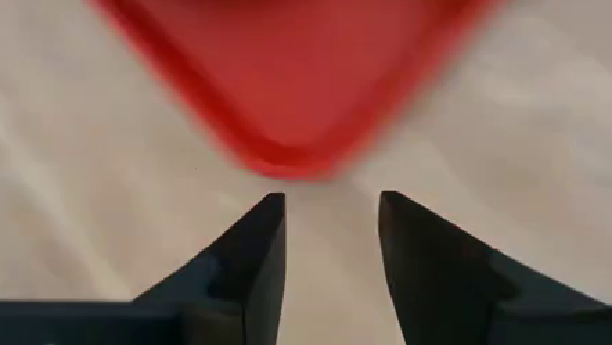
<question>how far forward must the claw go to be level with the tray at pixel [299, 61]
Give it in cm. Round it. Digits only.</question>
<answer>22</answer>
